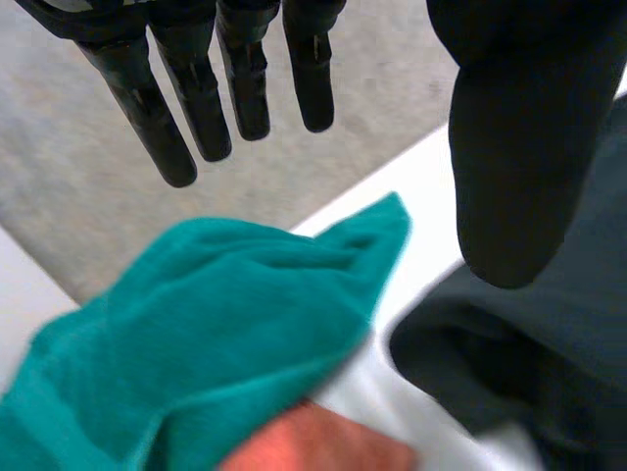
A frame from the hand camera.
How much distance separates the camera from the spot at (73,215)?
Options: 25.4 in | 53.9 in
25.4 in
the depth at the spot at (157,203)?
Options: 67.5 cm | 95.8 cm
67.5 cm
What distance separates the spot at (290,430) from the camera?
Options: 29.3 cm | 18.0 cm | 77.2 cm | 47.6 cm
29.3 cm
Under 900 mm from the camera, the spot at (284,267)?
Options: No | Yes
Yes
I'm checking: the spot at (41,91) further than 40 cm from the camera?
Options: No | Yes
Yes
